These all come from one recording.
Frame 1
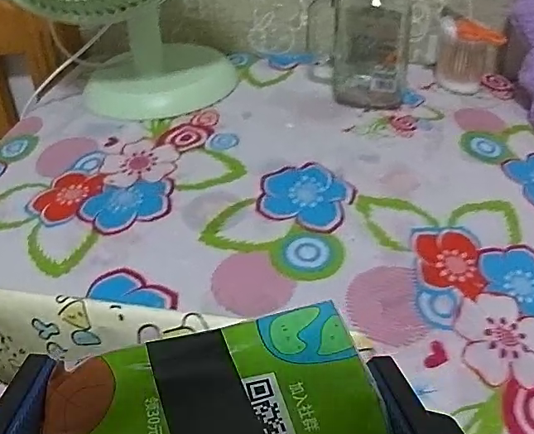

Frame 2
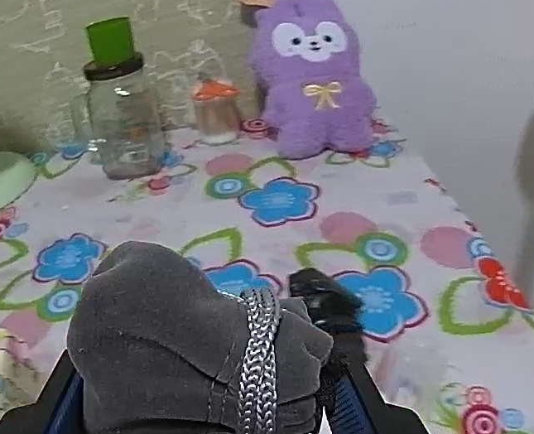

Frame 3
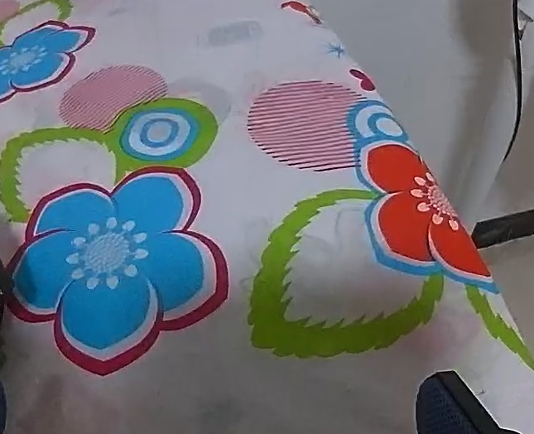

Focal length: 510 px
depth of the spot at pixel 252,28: 27.8 cm.
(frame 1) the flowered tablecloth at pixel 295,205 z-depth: 38.2 cm.
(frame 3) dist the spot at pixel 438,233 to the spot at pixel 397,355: 5.2 cm.
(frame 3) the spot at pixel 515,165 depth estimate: 89.9 cm.
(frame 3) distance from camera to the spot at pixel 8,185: 19.8 cm.
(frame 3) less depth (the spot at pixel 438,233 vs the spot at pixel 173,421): The spot at pixel 173,421.
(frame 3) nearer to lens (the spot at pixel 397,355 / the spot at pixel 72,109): The spot at pixel 397,355.
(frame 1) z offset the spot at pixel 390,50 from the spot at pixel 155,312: 28.1 cm.
